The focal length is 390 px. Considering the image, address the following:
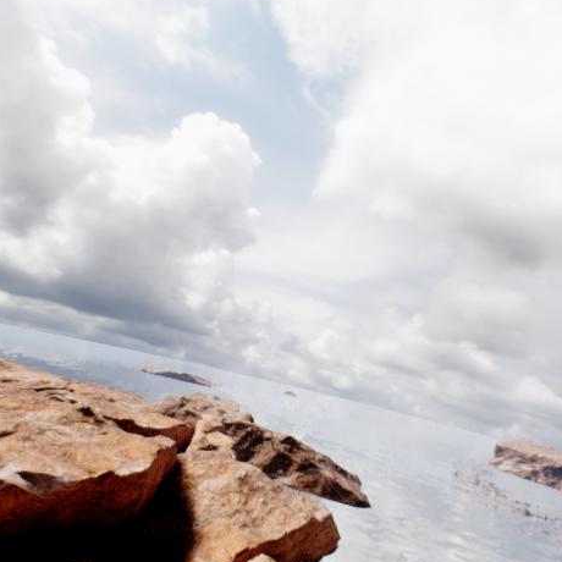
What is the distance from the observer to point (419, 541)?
68.6 metres

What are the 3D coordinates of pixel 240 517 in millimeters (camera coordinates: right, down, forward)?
(-5350, 30598, 46928)

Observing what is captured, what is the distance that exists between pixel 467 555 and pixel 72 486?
70.0 metres

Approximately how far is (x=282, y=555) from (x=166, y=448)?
1893cm

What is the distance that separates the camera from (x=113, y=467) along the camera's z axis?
38.5 m

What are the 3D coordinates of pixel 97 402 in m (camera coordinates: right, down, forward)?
(-37.08, 25.05, 73.67)

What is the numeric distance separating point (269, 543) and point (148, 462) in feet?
53.9

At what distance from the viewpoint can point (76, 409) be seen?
55904 millimetres

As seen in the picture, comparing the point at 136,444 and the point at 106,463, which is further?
the point at 136,444

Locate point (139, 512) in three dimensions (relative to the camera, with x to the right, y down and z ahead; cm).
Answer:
(-1815, 3000, 4608)

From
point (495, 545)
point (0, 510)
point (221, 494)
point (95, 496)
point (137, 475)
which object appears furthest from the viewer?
point (495, 545)

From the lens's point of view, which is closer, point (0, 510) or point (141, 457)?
point (0, 510)

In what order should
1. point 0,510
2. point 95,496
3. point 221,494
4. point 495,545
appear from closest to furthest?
point 0,510 < point 95,496 < point 221,494 < point 495,545

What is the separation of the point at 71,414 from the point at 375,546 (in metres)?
53.0

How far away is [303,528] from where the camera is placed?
45.8 metres

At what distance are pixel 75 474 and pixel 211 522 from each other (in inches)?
770

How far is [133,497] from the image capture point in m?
40.0

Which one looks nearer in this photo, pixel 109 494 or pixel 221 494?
pixel 109 494

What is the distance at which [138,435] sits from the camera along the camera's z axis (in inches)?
2462

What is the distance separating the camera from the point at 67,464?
3721 centimetres

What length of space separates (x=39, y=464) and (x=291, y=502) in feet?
114

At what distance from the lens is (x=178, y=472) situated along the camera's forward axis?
5936 centimetres

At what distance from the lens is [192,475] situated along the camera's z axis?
58473mm
